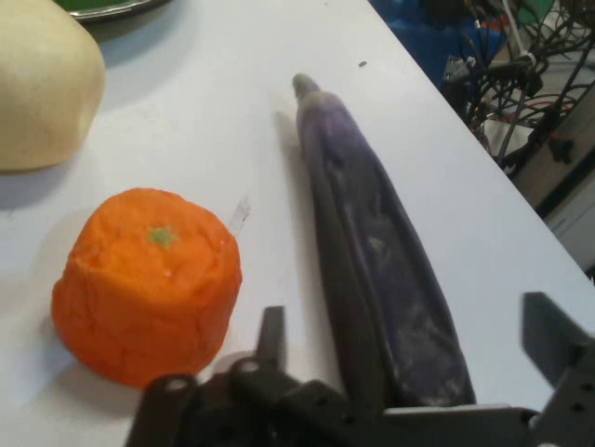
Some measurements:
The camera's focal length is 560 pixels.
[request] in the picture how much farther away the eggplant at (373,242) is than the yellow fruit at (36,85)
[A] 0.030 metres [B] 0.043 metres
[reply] B
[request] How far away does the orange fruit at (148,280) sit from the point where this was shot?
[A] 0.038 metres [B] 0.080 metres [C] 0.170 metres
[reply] C
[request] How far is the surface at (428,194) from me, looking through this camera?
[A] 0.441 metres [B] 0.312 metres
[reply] B
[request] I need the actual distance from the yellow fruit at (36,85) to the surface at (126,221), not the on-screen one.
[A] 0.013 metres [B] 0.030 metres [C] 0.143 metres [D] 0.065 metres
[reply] D
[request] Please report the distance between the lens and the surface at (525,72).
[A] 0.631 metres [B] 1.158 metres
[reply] A
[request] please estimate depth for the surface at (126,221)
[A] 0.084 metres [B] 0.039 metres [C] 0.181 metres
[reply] C
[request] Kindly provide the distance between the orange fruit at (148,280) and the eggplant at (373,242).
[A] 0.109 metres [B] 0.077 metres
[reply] A
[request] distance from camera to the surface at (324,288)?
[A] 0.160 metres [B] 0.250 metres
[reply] B
